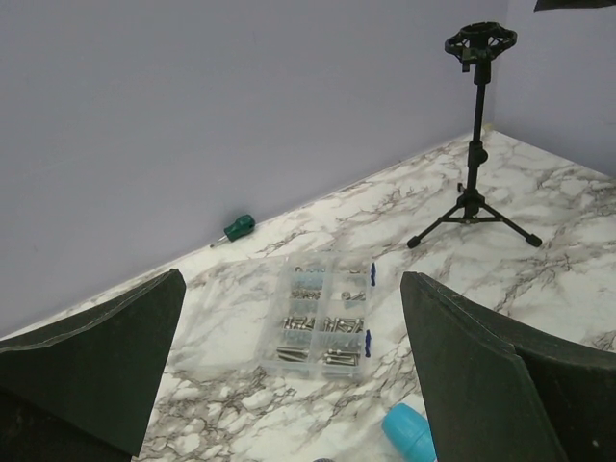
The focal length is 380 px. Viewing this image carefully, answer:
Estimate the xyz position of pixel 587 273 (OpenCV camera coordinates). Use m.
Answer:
(0.393, 0.054, 0.529)

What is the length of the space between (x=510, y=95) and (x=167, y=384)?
89.3 centimetres

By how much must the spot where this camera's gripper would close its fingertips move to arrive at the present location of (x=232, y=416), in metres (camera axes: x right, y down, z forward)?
(-0.089, 0.203, 0.311)

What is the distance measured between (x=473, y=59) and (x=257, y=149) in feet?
1.213

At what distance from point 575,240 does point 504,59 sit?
459 millimetres

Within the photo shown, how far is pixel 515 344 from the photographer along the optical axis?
7.7cm

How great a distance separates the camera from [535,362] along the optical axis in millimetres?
64

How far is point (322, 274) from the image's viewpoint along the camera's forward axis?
0.608 meters

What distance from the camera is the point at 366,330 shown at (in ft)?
1.702

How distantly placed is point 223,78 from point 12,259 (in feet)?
1.436

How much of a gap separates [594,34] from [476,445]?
2.711 feet

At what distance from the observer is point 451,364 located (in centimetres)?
9.9

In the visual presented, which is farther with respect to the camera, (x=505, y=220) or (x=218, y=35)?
(x=505, y=220)

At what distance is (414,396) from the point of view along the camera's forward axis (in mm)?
441

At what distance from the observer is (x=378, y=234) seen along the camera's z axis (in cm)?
67.0

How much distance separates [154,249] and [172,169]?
159mm

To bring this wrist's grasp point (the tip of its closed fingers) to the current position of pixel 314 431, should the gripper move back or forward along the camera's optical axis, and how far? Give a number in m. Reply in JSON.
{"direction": "forward", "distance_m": 0.280}

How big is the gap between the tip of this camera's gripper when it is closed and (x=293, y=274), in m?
0.476

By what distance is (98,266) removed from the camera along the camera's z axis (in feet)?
2.155

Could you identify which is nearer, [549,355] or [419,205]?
[549,355]

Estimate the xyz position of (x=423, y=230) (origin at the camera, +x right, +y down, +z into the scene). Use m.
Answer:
(0.196, -0.009, 0.657)

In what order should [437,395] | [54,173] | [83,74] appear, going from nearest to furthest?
[437,395] < [83,74] < [54,173]

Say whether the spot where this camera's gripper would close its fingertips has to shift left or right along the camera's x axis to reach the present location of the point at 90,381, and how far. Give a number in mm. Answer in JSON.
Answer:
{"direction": "left", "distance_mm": 45}

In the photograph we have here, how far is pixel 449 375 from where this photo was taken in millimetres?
101

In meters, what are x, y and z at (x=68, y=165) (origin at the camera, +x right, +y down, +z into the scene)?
(-0.360, -0.105, 0.555)

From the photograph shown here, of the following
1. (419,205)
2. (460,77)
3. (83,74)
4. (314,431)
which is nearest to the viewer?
(314,431)
